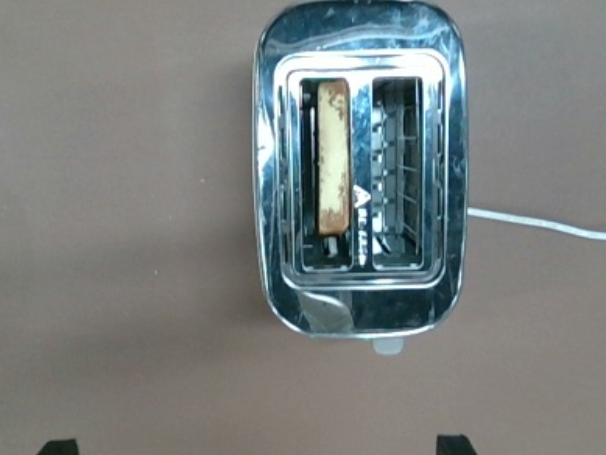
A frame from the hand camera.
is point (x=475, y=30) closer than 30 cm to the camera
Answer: no
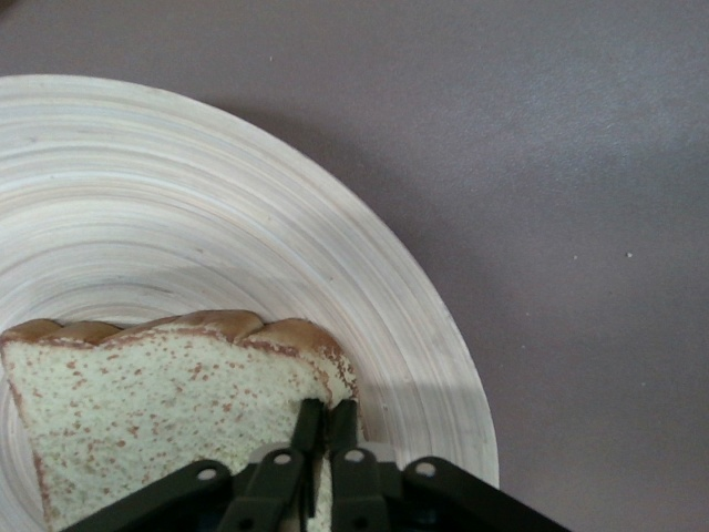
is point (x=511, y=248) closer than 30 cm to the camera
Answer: yes
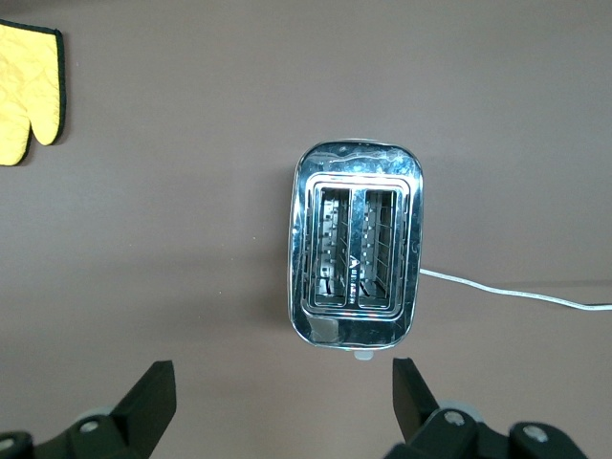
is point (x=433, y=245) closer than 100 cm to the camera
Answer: yes
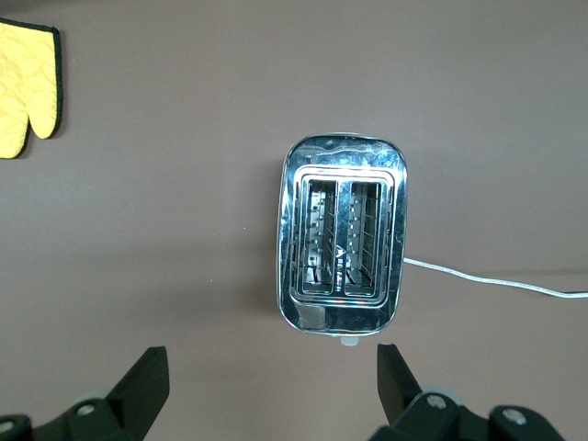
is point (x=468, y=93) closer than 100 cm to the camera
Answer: yes
